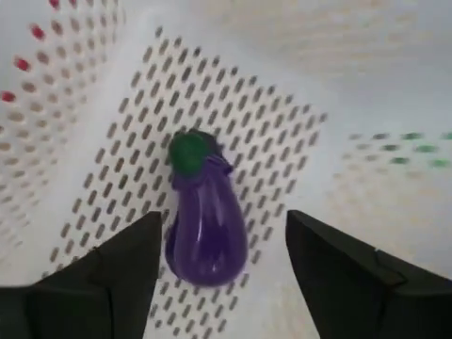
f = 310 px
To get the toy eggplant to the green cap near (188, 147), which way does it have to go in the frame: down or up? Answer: Up.
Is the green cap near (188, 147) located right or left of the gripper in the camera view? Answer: Left.
